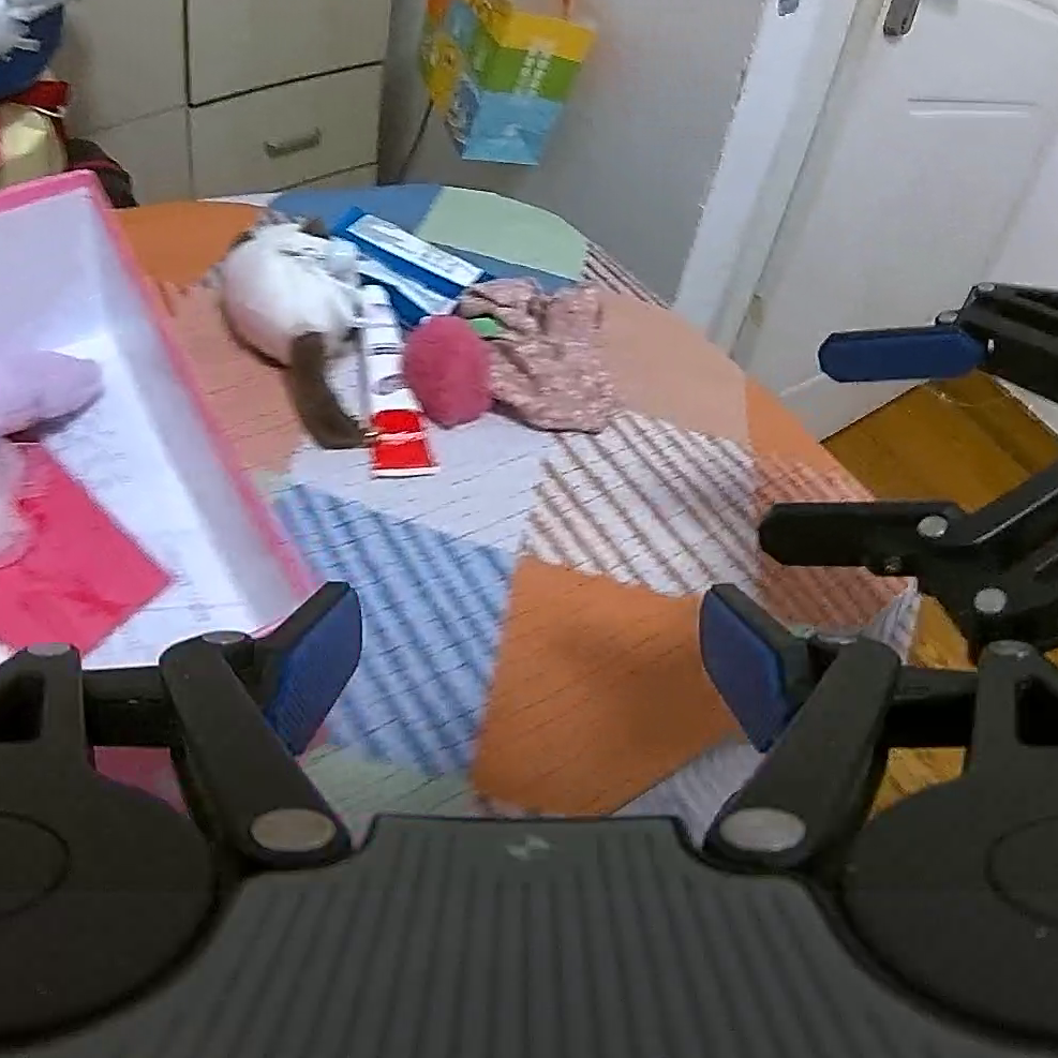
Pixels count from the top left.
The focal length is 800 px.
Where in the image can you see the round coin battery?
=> This image doesn't seem to have a round coin battery in it.
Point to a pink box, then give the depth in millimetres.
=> <214, 437>, 260 mm
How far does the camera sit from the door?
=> 866 mm
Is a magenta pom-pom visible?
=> yes
